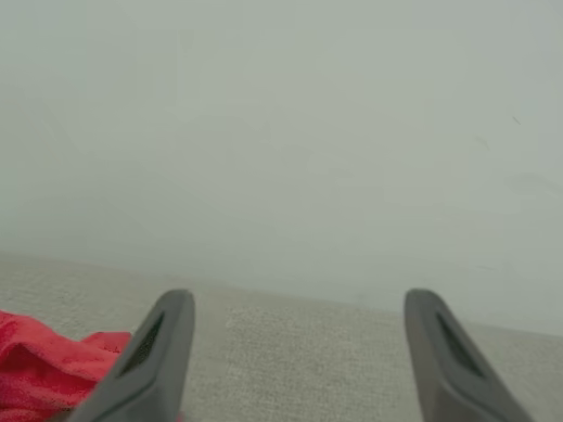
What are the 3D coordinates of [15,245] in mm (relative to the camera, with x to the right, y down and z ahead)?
(-326, 43, 650)

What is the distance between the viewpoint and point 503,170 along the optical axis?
514mm

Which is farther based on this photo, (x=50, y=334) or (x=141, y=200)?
(x=141, y=200)

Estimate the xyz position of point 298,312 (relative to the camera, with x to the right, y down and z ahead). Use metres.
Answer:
(0.012, 0.073, 0.374)

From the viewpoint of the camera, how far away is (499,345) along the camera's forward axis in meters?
0.359

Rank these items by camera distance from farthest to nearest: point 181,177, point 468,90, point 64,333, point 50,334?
point 181,177 → point 468,90 → point 64,333 → point 50,334

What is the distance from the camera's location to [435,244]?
55.2cm

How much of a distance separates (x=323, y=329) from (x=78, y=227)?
15.17 inches

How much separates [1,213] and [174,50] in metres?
0.298

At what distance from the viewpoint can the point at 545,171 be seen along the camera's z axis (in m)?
0.507

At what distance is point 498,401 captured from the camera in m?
0.073

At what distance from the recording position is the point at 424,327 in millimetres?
90

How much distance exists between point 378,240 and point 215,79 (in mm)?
232

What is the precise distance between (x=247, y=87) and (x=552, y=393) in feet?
1.246

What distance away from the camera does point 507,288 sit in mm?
552

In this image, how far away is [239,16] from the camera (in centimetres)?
51.6

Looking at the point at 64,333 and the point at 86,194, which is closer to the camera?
the point at 64,333

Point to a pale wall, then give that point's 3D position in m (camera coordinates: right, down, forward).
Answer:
(295,53), at (0.013, -0.146, 0.516)
